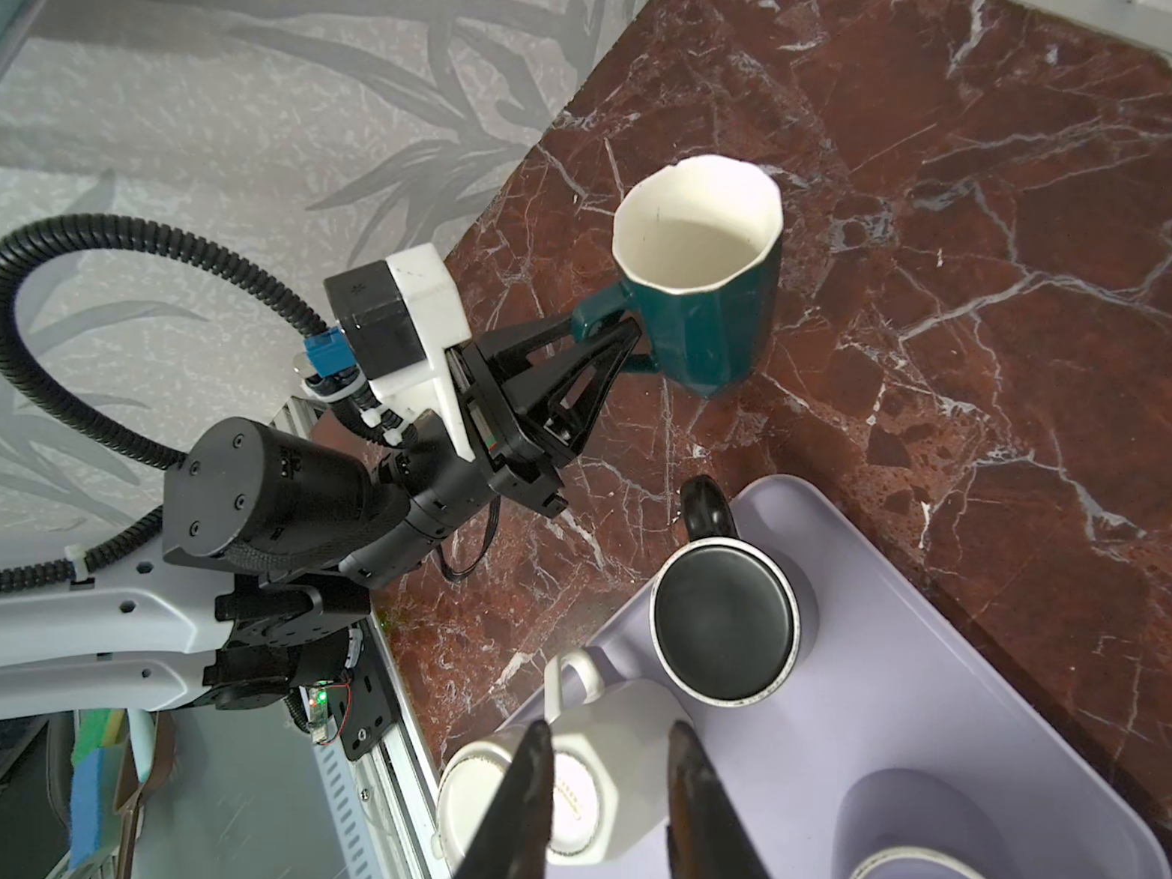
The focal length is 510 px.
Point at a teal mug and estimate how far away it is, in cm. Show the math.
Location: (698, 219)
Opposite edges: (612, 241), (775, 295)
Span in pixels = sqrt((775 - 612)^2 + (295 - 241)^2) = 172 px
True span ≈ 8.5 cm
Depth = focal length * true span / span in pixels = 510 * 8.5 / 172 = 25.2 cm
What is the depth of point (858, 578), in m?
0.322
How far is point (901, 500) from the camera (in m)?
0.323
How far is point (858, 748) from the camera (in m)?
0.305
